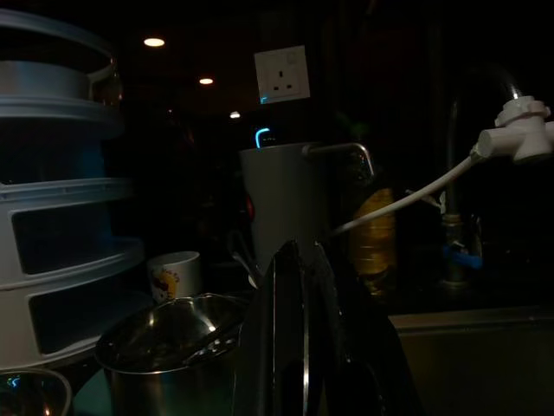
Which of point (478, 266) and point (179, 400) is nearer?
point (179, 400)

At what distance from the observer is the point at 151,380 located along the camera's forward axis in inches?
10.94

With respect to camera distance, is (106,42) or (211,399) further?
(106,42)

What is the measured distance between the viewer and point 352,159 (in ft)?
1.829

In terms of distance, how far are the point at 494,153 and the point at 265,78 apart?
0.404m

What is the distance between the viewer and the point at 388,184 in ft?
1.834

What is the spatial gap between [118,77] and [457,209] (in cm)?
56.3

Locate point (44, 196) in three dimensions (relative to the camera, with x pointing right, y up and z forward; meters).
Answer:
(-0.282, 0.005, 0.424)

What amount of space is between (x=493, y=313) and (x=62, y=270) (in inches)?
22.89

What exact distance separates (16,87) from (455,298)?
2.165 feet

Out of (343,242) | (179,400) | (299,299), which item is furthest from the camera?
(343,242)

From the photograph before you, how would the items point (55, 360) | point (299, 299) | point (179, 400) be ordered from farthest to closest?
point (55, 360) > point (179, 400) > point (299, 299)

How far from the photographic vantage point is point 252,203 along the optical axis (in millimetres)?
534

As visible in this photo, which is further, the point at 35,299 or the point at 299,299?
the point at 35,299

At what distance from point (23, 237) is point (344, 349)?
1.554 ft

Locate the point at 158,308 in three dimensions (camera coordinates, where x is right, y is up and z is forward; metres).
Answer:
(-0.135, -0.122, 0.397)

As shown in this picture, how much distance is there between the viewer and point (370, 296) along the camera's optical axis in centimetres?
8.1

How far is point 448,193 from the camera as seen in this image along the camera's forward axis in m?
0.526

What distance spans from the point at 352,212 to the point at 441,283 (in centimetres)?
17.8

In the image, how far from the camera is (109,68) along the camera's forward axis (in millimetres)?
537

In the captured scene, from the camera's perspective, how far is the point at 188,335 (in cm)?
38.9

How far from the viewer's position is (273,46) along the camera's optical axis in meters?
0.624

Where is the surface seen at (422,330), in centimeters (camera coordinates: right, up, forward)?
(20.5, -18.3, 49.4)
